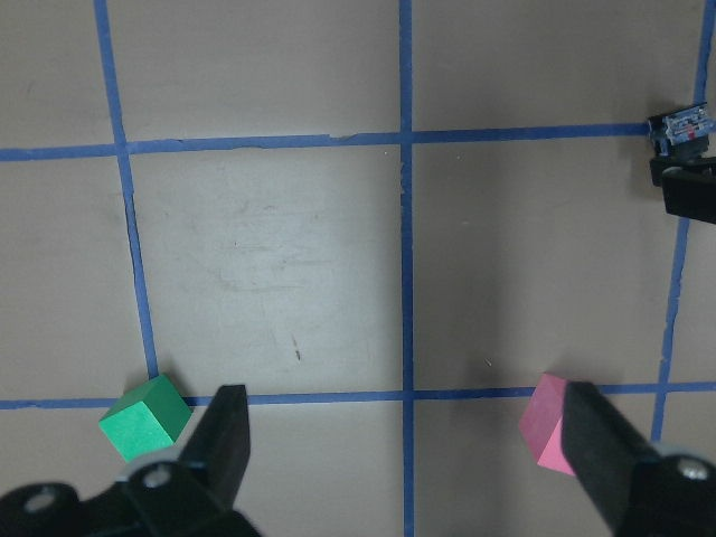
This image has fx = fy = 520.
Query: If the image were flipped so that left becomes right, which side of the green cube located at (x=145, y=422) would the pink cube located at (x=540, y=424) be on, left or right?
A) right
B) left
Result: B)
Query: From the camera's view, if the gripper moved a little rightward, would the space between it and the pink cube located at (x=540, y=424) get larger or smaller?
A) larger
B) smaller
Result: B)
